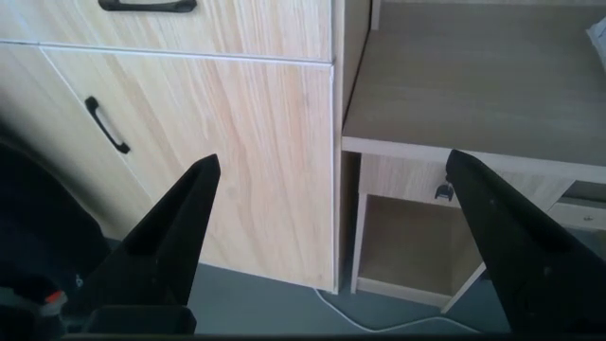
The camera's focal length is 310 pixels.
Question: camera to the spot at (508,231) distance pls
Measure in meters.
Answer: ~0.091m

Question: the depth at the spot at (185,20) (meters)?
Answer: ~0.353m

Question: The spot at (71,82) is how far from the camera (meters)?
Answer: ~0.486m

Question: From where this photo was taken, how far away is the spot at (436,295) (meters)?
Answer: ~0.834m

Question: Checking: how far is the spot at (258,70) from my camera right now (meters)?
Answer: ~0.379m

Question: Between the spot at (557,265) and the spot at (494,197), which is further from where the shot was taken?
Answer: The spot at (494,197)

